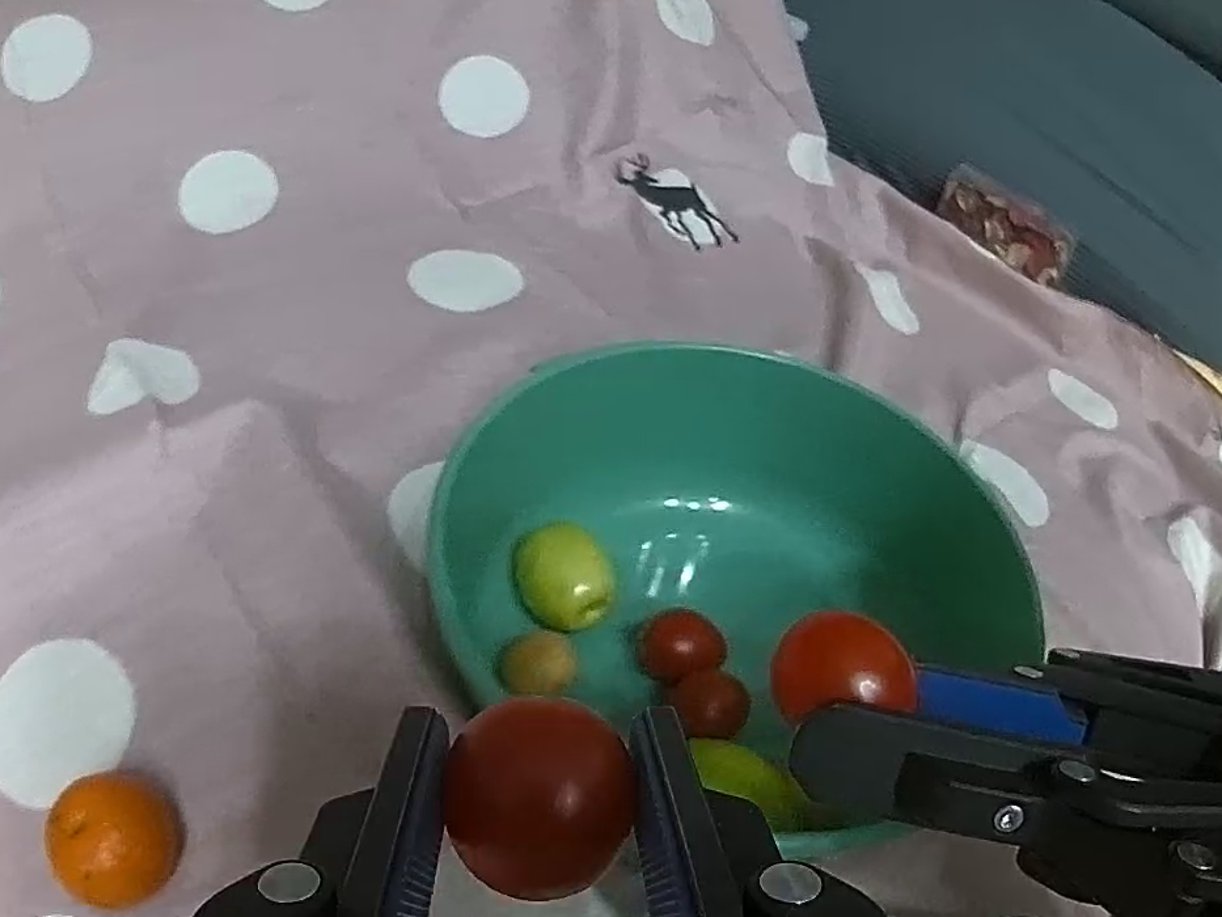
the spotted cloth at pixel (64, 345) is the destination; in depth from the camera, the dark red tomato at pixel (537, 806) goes farther
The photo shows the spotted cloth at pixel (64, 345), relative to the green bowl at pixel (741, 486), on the left.
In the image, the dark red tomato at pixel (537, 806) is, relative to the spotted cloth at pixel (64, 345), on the right.
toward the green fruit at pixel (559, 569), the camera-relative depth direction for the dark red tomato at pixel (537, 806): farther
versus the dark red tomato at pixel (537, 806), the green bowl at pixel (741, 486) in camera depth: farther
